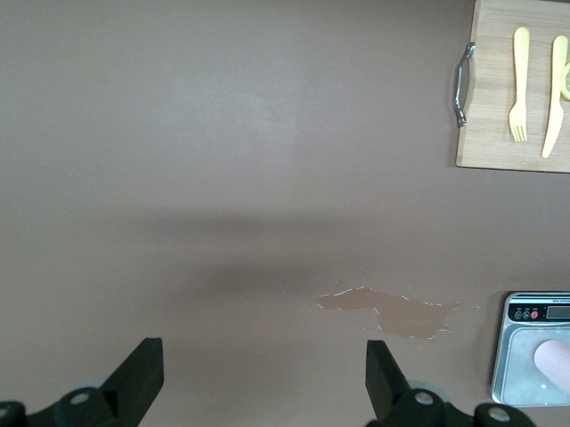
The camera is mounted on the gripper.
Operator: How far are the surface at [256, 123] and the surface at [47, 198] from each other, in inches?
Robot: Approx. 12in.
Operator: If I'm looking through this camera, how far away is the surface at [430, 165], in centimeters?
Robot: Approx. 53cm.
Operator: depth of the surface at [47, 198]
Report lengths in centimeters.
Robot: Approx. 48cm.
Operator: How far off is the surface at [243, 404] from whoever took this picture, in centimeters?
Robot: Approx. 56cm.
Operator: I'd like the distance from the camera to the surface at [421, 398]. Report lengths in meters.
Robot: Approx. 0.10m.
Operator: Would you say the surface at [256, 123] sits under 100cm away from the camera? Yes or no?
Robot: Yes.
